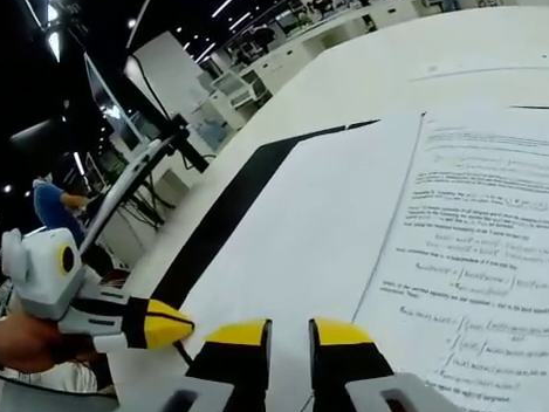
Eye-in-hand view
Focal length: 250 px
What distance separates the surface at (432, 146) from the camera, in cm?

~17 centimetres

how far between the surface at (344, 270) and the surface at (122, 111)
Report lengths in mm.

~425 millimetres

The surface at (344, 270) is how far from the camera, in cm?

~15 centimetres

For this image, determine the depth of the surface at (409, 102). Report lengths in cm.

~25 centimetres

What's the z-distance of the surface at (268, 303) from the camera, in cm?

~17 centimetres

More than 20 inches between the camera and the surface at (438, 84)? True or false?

false

